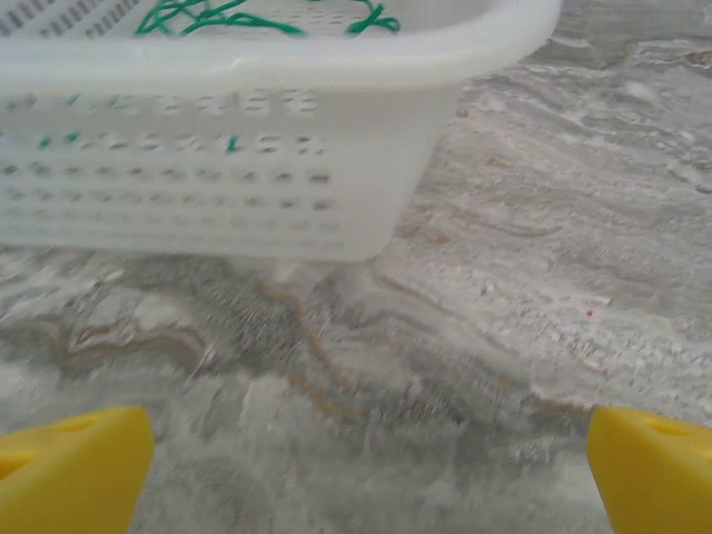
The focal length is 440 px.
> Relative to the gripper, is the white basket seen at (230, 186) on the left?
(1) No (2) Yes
(2) Yes
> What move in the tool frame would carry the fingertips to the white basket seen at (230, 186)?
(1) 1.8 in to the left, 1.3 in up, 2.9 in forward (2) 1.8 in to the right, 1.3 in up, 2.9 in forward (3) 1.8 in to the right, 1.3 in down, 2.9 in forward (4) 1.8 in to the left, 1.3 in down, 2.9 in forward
(1) 1.8 in to the left, 1.3 in up, 2.9 in forward
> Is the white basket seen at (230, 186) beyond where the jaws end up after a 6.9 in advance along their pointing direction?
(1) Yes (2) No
(2) No
